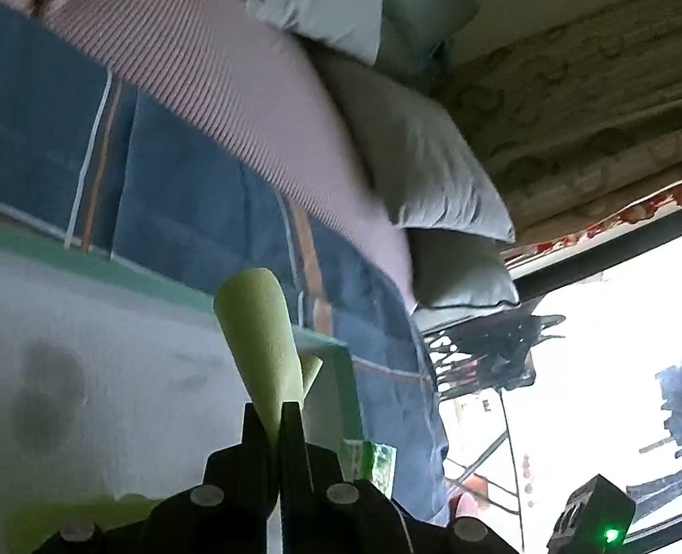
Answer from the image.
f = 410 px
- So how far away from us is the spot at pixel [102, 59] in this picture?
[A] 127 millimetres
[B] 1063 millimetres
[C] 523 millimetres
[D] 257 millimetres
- [D]
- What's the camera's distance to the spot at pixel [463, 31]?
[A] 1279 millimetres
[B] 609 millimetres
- [A]
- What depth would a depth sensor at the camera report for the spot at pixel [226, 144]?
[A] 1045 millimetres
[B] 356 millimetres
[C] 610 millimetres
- [B]
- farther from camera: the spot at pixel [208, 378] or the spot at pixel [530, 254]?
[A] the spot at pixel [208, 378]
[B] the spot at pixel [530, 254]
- [B]
